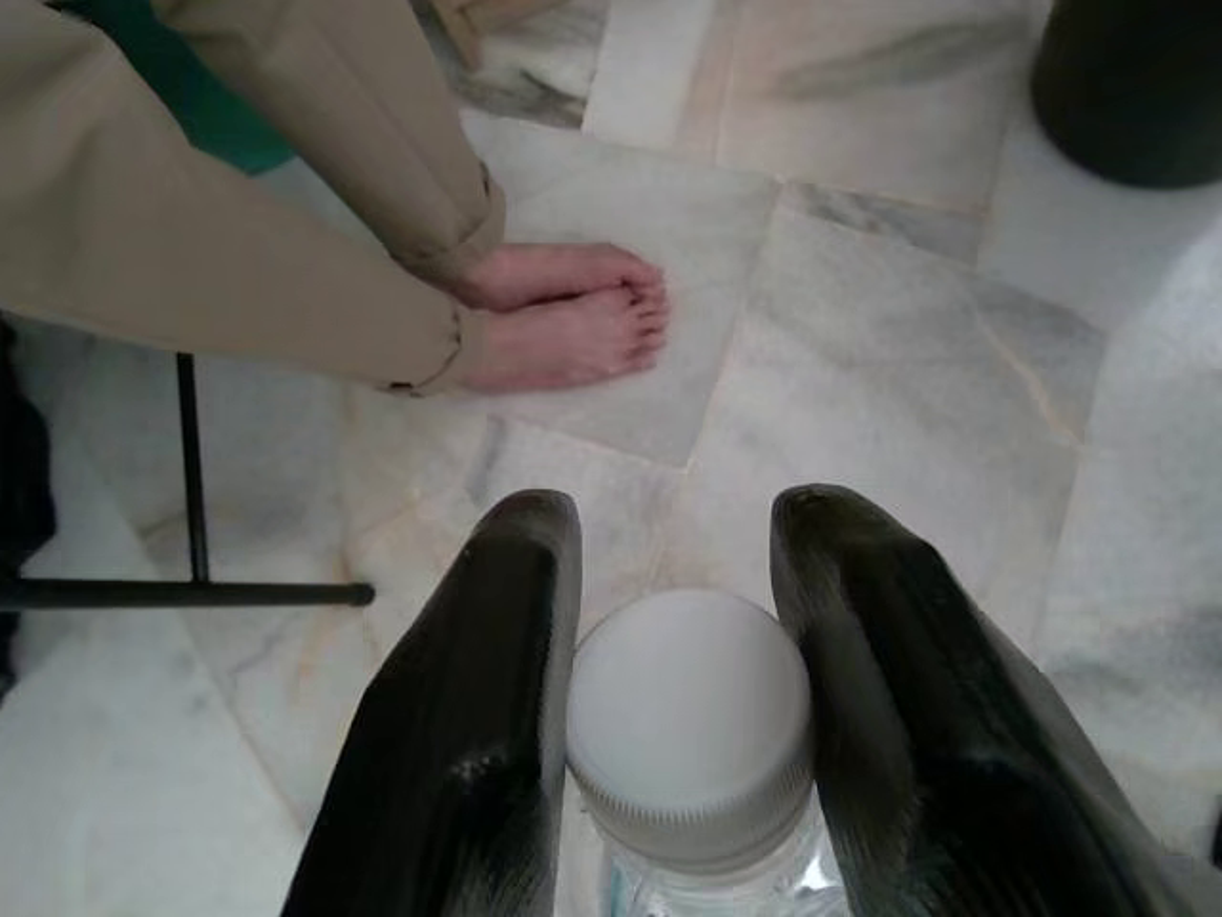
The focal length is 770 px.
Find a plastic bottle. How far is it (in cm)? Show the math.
Position in the image: (692, 734)
Edges: (574, 776), (812, 744)
Size in pixels = √((812 − 574)² + (776 − 744)²) = 240 px
True size ≈ 2.4 cm
Distance from the camera = focal length × true size ÷ size in pixels = 770 × 2.4 ÷ 240 = 7.7 cm
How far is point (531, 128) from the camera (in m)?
0.871
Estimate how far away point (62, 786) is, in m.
0.836
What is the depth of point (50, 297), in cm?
36.1
